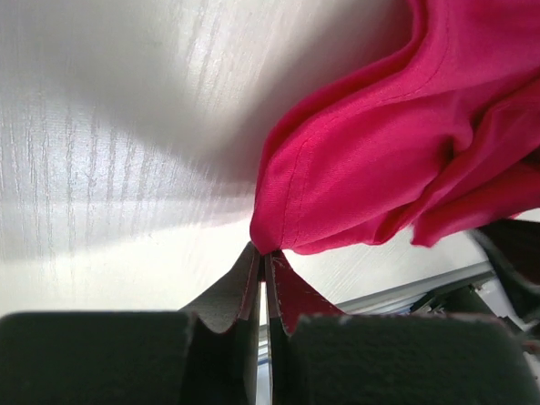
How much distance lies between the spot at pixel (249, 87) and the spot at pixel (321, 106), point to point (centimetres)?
2.5 cm or so.
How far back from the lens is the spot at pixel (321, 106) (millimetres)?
Roughly 120 mm.
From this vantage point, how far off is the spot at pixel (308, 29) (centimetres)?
Estimated at 10.7 cm.
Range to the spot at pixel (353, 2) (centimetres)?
The depth is 10.7 cm.
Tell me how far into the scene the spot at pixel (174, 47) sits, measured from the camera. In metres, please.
It's about 0.094 m away.
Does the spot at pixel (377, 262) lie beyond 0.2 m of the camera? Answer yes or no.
Yes.
